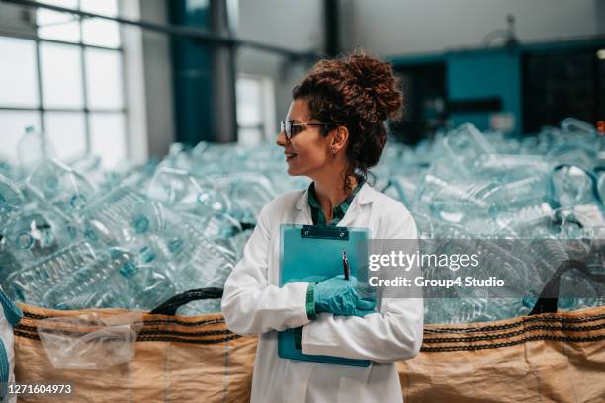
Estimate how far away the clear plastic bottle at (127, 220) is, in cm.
224.0
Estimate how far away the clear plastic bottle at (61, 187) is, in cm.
269.7
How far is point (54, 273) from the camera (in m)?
1.950
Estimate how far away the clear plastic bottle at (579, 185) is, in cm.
235.0
